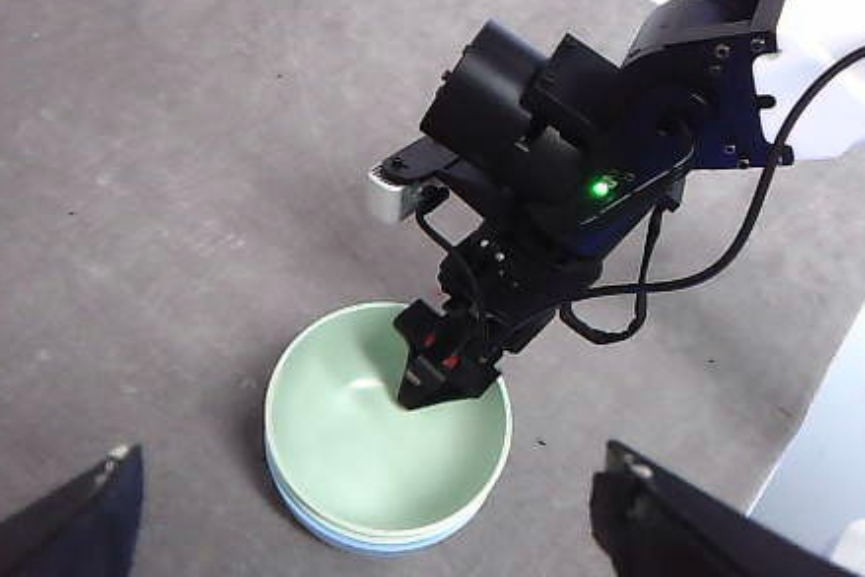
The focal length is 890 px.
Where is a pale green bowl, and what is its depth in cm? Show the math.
Location: (385, 471)
Endpoints: (282, 354), (481, 502)
Apparent span = sqrt((481 - 282)^2 + (502 - 354)^2) = 248 px
Actual span: about 14.3 cm
Distance = focal length * actual span / apparent span = 890 * 14.3 / 248 = 51.3 cm
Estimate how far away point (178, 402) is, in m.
0.58
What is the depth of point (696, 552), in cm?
9.9
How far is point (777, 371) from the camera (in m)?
0.66
